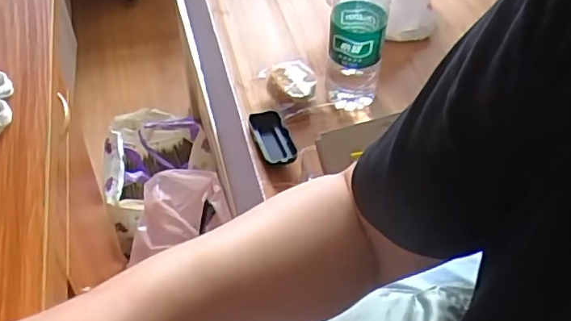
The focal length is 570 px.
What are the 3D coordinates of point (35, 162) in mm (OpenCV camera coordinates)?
(-181, 1, 412)

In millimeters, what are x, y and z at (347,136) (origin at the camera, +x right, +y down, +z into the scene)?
(86, -34, 800)

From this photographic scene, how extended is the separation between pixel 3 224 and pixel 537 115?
32.6 cm

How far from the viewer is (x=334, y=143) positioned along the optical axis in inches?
31.32

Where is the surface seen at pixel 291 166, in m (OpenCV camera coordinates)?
(0.008, 0.008, 0.851)

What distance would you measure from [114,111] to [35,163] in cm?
131.5

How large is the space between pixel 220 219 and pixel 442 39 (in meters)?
0.550

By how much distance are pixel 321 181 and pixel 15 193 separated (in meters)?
0.218

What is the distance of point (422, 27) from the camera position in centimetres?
108.0

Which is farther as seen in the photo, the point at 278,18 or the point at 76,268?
the point at 278,18

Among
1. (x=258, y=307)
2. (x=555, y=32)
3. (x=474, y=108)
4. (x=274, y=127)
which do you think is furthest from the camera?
(x=274, y=127)

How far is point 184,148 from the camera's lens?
4.273 ft

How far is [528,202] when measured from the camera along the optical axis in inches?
11.40

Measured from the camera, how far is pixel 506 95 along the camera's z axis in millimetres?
285

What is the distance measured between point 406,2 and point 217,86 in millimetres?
380

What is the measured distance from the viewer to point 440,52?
3.565 feet

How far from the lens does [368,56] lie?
87.0 centimetres

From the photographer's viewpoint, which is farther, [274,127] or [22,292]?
[274,127]

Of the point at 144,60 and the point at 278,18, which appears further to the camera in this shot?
the point at 144,60

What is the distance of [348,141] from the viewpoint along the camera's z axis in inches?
31.49

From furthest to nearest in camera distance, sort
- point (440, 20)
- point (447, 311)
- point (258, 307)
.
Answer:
point (440, 20)
point (447, 311)
point (258, 307)

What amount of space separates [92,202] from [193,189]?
0.186 metres

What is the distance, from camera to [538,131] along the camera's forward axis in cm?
27.3
